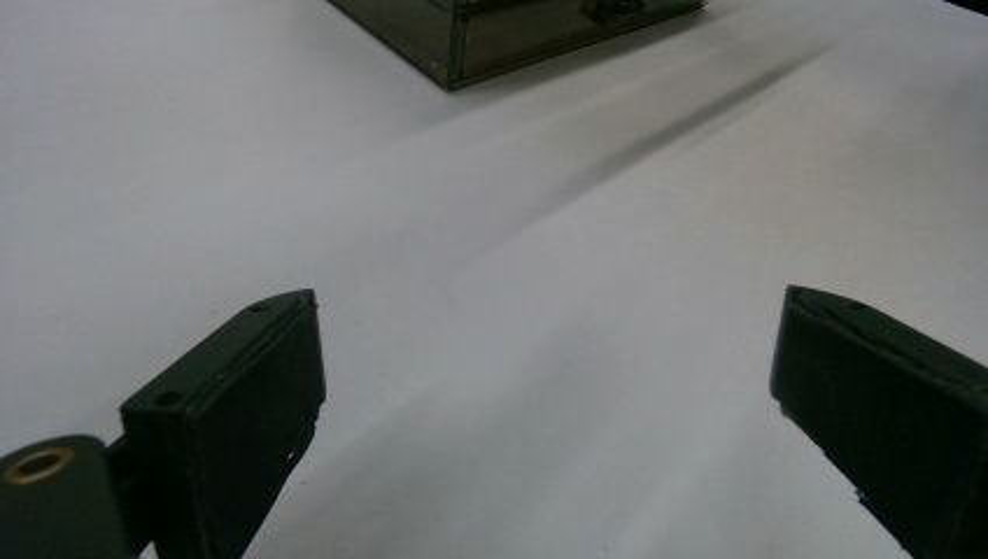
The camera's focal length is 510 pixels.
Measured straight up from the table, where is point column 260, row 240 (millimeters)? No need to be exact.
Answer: 0
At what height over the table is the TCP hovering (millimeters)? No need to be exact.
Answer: 37
